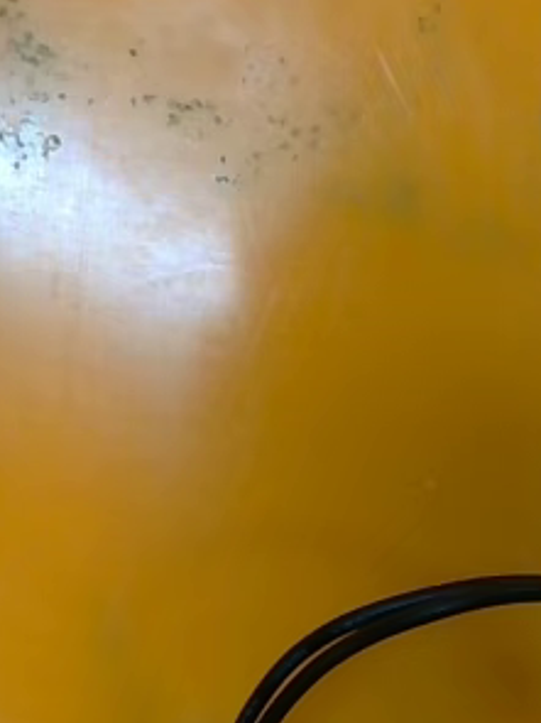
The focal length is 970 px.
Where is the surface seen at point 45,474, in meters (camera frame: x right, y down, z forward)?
(-0.024, 0.012, 0.105)

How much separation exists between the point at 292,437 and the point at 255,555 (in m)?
0.014

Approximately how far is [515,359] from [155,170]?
44mm

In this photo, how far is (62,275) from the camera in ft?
0.342

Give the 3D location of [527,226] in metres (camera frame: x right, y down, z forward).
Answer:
(0.028, -0.014, 0.103)

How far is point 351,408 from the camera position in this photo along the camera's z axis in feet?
0.342

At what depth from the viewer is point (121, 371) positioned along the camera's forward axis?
4.11 inches

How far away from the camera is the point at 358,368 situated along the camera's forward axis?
0.104 meters

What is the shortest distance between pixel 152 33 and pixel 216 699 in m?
0.072

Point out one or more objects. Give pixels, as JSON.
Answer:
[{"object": "black cable", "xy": [473, 594]}]

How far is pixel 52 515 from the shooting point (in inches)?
4.13

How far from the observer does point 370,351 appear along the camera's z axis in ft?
0.341

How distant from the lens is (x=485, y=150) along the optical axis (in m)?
0.103

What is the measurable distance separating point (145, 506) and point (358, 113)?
0.157ft

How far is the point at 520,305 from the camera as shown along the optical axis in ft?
0.340
